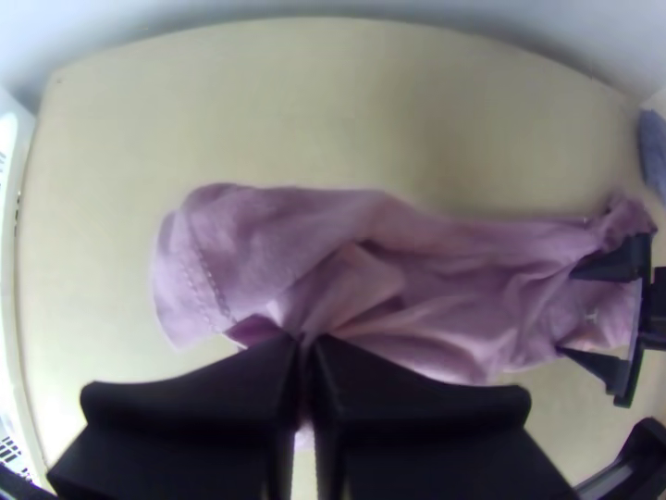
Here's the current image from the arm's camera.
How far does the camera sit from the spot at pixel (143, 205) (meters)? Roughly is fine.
0.24

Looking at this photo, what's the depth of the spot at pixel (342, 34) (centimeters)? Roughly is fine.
29

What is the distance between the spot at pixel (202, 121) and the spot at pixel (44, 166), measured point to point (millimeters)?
196

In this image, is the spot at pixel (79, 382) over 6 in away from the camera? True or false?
true

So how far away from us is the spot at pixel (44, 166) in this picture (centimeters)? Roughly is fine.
23

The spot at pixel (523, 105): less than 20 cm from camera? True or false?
false

